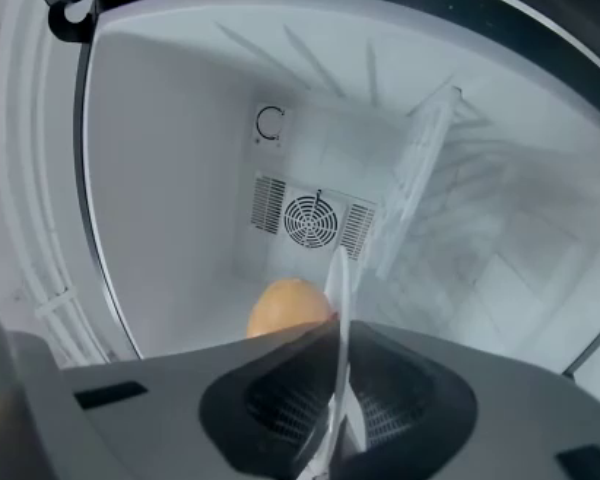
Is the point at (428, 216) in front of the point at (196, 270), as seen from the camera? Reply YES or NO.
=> YES
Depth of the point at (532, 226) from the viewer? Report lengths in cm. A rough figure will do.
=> 16 cm
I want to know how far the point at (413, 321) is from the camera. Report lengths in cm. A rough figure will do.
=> 35 cm
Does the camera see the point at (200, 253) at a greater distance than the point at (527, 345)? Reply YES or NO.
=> YES
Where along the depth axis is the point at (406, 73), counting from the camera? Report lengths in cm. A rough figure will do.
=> 9 cm
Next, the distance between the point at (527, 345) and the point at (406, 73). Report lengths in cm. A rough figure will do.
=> 25 cm
